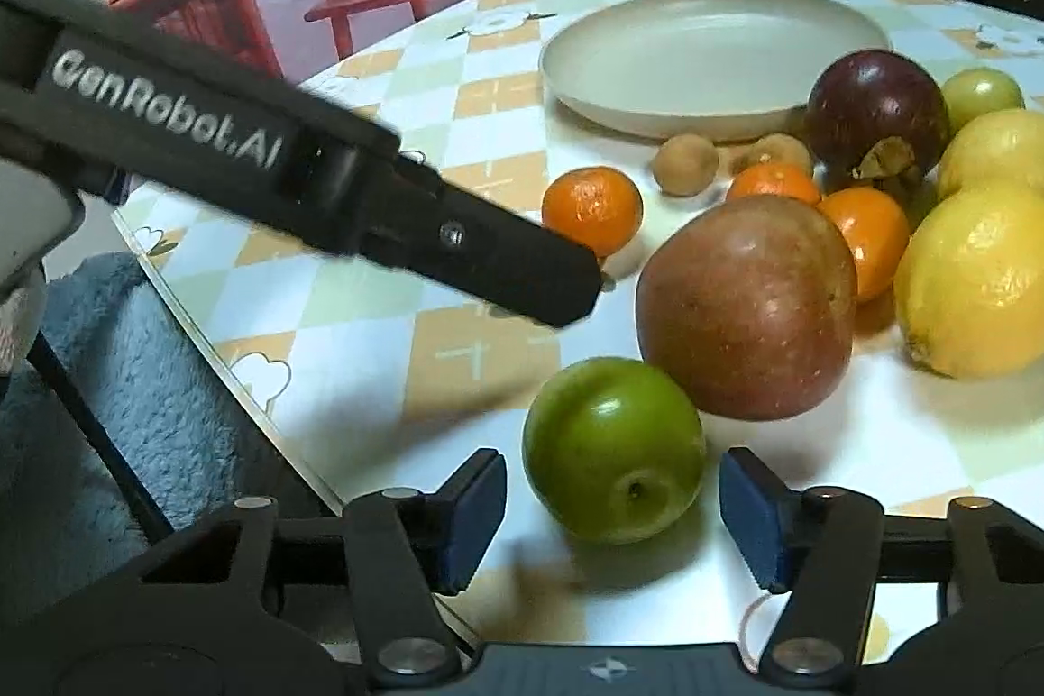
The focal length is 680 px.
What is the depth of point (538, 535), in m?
0.172
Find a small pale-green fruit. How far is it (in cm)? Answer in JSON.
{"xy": [984, 93], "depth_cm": 24.1}
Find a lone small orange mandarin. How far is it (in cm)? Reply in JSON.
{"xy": [593, 208], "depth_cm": 23.5}
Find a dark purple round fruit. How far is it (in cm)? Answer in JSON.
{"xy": [875, 109], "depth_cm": 22.5}
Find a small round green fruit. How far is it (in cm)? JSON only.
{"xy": [614, 449], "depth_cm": 14.5}
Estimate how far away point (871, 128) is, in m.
0.227
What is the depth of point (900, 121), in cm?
22.3
